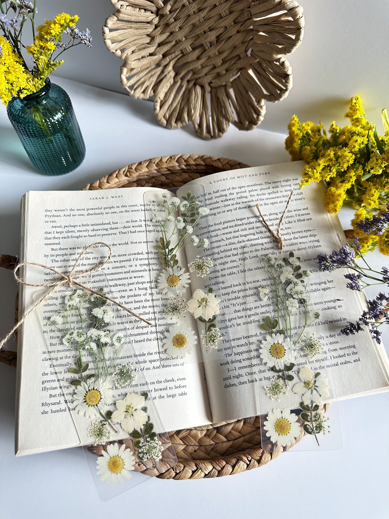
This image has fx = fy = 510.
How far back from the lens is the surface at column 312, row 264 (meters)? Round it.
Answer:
0.42
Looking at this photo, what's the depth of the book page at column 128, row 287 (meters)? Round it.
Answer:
0.41
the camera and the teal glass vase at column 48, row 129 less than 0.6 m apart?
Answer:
Yes.
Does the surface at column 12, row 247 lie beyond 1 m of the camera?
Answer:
No.
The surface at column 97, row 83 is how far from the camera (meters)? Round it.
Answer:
0.54
